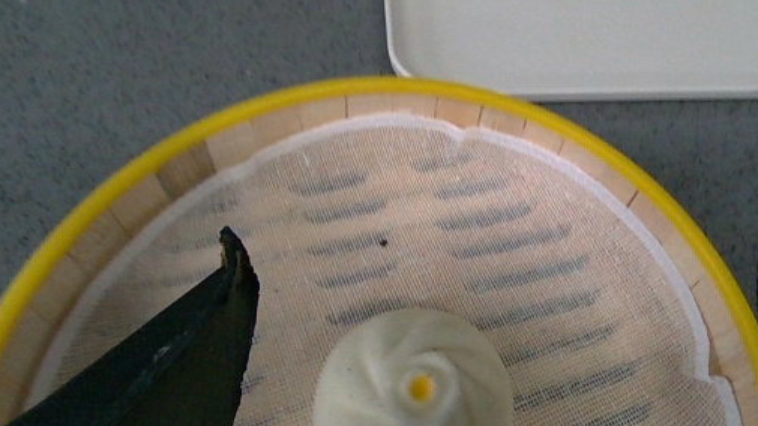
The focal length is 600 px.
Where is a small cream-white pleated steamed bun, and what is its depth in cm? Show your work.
Location: (413, 390)
Opposite edges: (314, 405), (512, 405)
Size in the image = 512 − 314 = 198 px
Real size ≈ 5.6 cm
Depth = focal length × real size / size in the image = 600 × 5.6 / 198 = 17.0 cm
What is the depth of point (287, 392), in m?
0.186
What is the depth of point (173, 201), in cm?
20.4
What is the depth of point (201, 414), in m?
0.081
